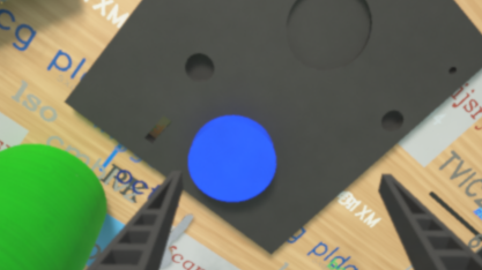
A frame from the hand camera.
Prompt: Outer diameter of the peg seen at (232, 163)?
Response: 5.3 cm.

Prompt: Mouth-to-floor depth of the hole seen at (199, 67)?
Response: 0.7 cm.

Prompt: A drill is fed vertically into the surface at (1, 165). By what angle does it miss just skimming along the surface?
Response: 5 deg.

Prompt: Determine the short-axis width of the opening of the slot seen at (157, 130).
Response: 0.6 cm.

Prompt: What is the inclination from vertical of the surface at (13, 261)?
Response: 1 deg.

